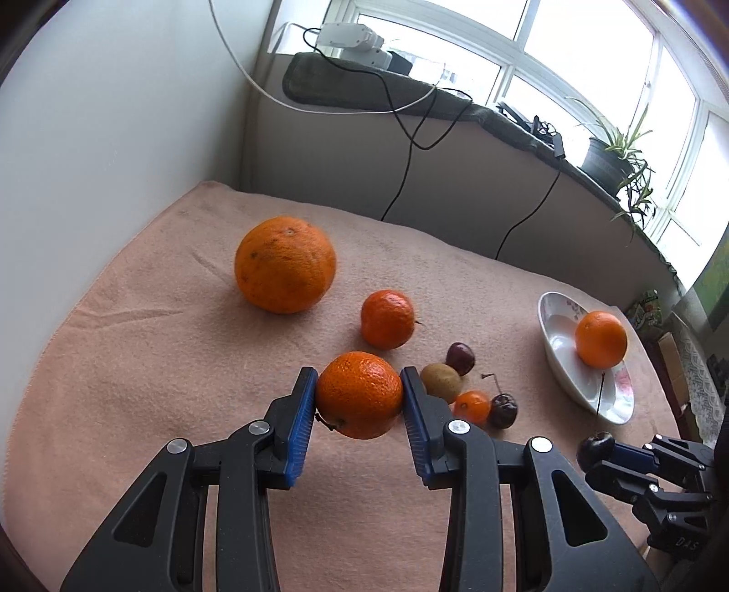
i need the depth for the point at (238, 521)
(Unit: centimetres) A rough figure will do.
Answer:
Looks like 4 cm.
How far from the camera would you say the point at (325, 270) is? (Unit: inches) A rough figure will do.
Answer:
Estimated at 7 in.
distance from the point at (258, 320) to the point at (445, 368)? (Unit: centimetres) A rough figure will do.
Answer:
About 13 cm apart.
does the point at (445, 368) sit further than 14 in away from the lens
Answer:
no
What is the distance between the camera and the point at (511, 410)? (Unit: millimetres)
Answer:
161 mm from the camera.
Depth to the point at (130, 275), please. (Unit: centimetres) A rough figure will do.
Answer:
Its depth is about 17 cm.
